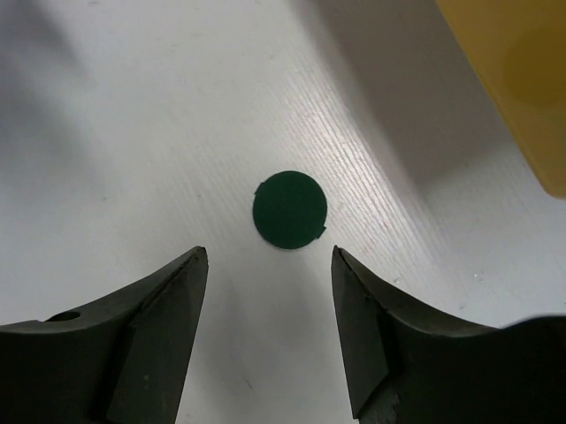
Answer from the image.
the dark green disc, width about 0.051 m
